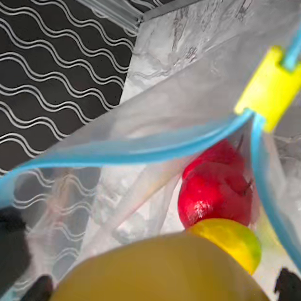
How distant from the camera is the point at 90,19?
0.627 m

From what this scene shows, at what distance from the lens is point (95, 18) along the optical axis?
634 millimetres

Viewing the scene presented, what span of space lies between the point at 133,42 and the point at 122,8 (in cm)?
7.7

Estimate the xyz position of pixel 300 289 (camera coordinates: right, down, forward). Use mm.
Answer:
(40, 34, 88)

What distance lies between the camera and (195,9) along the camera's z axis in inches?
19.17

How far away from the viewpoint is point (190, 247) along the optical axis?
82 millimetres

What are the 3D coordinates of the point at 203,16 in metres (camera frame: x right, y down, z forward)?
(0.080, -0.193, 0.470)

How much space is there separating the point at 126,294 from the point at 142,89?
19.54 inches

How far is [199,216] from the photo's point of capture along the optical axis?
0.250 m

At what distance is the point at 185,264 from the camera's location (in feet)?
0.258

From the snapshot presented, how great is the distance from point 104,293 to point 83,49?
1.975ft

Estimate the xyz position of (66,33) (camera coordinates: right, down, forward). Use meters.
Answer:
(-0.158, -0.211, 0.602)

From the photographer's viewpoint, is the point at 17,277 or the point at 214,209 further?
the point at 214,209

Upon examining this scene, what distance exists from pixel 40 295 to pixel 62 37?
57.4 centimetres

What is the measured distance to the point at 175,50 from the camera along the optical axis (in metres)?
0.502

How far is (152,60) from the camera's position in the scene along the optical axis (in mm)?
550

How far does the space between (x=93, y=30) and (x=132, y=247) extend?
0.614m

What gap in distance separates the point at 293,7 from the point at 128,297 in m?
0.370

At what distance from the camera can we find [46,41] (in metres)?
0.581
